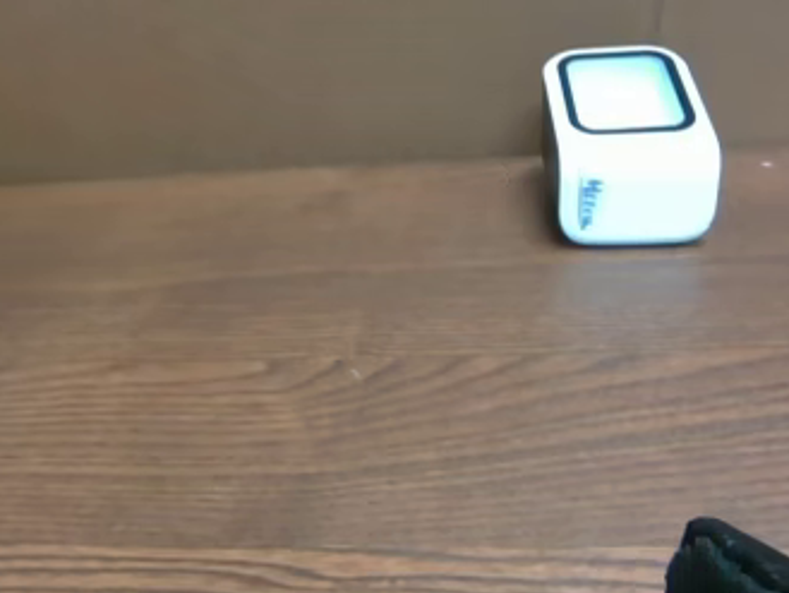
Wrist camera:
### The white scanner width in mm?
94 millimetres

